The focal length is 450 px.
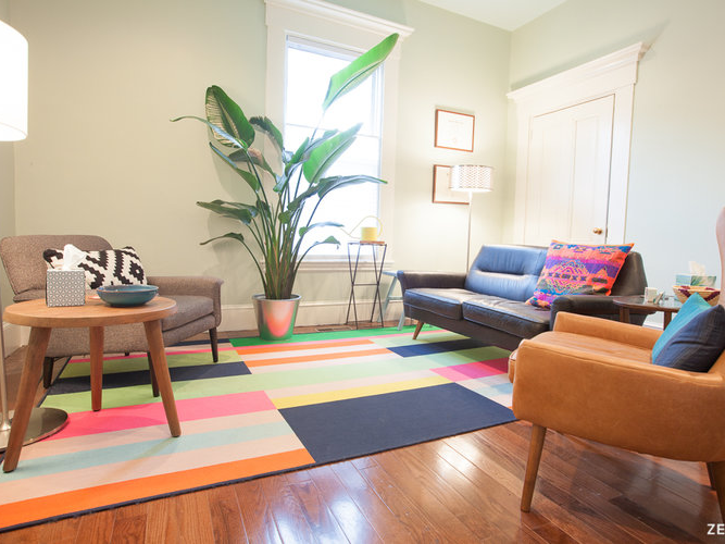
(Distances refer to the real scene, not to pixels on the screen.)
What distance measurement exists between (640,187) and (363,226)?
233 centimetres

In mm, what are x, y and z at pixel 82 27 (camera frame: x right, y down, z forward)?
(-2001, -1745, 3250)

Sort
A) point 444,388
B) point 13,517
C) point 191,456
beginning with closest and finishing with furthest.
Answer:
point 13,517, point 191,456, point 444,388

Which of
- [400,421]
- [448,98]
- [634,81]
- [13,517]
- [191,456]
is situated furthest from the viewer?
[448,98]

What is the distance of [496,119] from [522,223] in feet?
3.96

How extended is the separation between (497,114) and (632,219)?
1950mm

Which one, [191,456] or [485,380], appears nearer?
[191,456]

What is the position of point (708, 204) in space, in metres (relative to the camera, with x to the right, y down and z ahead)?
(2.48, -0.49, 3.12)

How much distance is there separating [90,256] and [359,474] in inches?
75.8

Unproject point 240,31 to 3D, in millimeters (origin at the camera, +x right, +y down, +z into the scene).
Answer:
(-999, -1984, 3705)

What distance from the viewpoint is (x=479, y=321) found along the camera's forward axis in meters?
2.83

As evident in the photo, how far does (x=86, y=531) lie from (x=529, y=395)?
51.7 inches

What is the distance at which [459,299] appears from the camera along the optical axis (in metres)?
3.09

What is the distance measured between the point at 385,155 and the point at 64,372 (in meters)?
3.08

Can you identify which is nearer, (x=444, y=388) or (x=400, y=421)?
(x=400, y=421)

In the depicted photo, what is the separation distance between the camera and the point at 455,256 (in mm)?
4787

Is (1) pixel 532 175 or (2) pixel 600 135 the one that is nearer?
(2) pixel 600 135

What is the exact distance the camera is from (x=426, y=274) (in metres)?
3.65

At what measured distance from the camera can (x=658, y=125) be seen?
11.4 feet

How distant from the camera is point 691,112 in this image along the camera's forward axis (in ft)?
10.6

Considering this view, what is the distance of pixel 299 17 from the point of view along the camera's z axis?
12.7 ft

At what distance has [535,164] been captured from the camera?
183 inches

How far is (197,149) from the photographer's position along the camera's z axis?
362 cm
